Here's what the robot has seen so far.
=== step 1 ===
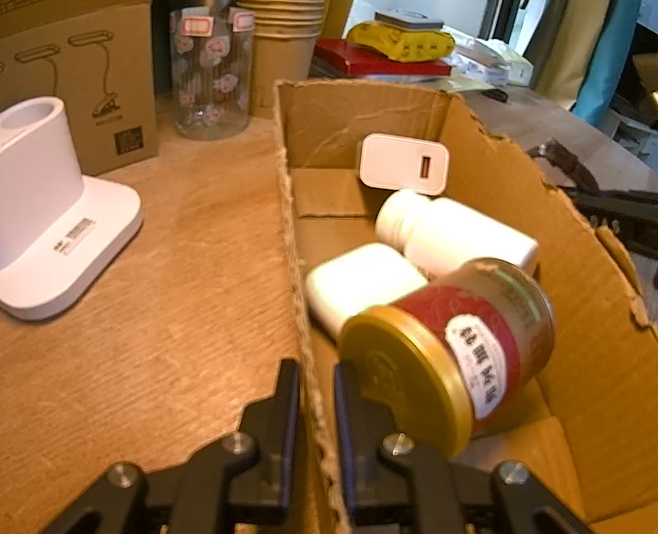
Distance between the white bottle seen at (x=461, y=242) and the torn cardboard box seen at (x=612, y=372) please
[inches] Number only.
3.4
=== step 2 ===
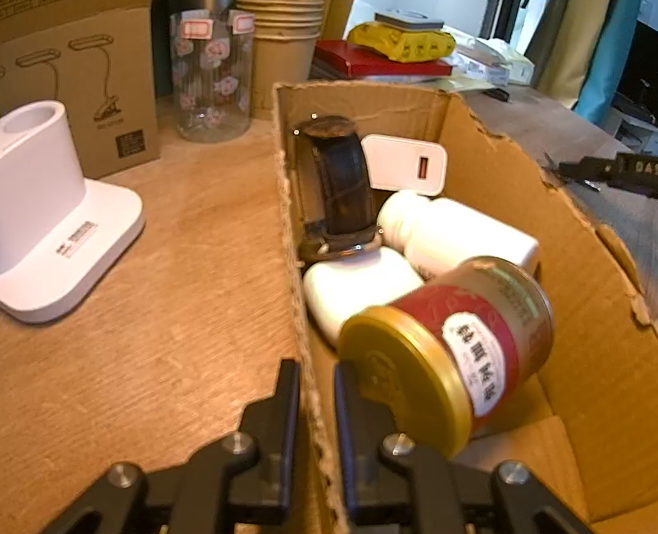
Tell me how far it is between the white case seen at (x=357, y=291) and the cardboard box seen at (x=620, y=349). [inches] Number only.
4.4
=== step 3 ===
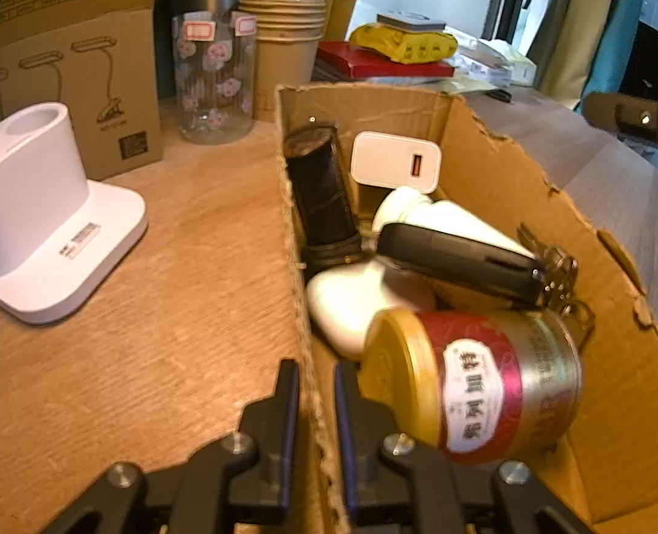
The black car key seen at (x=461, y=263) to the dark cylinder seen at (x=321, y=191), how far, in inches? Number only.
2.3
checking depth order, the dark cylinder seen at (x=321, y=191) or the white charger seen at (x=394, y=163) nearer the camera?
dark cylinder
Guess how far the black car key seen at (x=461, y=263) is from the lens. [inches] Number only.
4.8
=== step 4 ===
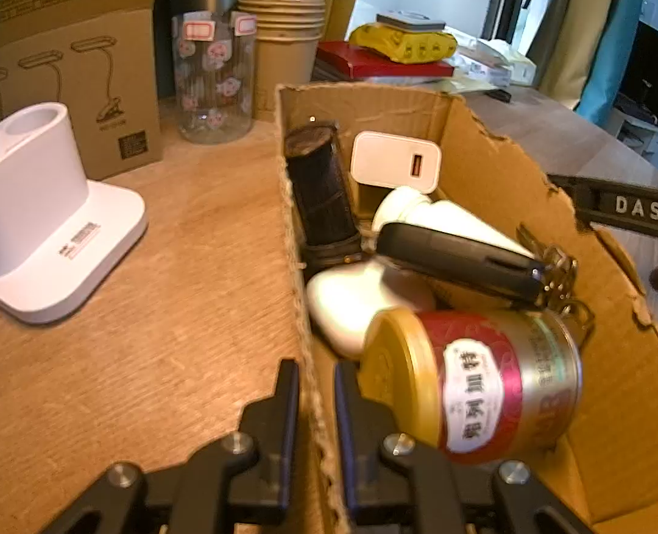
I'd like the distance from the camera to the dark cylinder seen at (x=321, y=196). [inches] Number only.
5.6
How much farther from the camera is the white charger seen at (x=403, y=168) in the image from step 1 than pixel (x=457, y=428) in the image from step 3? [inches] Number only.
4.0
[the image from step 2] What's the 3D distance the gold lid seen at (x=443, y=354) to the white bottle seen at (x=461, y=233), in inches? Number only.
3.2
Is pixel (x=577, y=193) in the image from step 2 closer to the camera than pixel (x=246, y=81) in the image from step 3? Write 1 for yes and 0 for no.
0
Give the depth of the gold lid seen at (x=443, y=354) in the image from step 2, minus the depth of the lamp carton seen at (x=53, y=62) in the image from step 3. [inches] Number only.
-2.5
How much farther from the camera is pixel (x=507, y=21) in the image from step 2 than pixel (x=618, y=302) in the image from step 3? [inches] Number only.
30.2
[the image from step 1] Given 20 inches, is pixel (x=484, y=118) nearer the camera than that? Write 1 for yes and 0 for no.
1
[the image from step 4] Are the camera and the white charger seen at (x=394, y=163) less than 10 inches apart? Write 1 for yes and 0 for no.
1
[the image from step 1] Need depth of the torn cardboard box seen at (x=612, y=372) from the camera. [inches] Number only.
4.4
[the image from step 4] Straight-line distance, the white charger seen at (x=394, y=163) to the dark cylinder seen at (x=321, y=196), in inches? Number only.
2.7
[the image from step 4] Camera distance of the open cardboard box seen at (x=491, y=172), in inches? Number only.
7.8
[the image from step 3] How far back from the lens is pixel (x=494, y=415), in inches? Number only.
3.6
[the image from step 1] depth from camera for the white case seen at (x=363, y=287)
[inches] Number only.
6.0
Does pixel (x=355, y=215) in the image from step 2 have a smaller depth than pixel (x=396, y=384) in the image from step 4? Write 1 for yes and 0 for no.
0
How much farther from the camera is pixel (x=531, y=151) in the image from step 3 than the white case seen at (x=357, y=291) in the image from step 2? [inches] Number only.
8.1
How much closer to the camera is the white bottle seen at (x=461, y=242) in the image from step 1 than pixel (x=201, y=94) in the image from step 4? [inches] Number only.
3.6
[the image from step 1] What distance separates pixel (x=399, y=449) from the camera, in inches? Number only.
2.9
